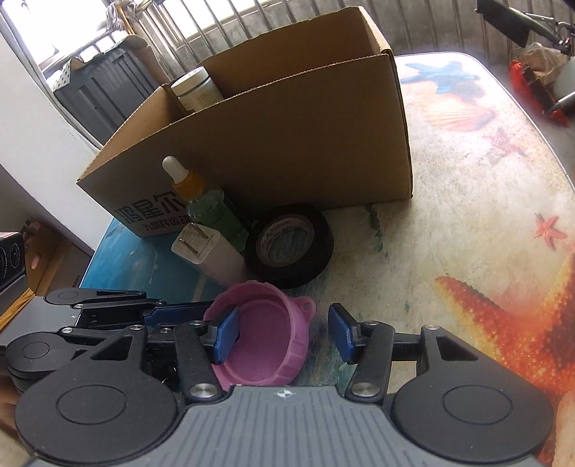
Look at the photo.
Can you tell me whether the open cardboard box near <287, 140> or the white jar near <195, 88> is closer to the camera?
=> The open cardboard box
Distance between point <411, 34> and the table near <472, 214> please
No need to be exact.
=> 147 centimeters
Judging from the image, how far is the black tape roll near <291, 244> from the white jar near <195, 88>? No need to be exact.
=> 25 centimeters
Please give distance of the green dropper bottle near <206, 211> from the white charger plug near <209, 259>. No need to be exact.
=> 4 centimeters
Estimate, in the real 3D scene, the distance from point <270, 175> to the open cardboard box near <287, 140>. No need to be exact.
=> 4 centimeters
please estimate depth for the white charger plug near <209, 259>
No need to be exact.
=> 18 centimeters
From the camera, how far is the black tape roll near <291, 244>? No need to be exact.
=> 21 centimeters
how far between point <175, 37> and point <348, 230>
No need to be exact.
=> 202 centimeters
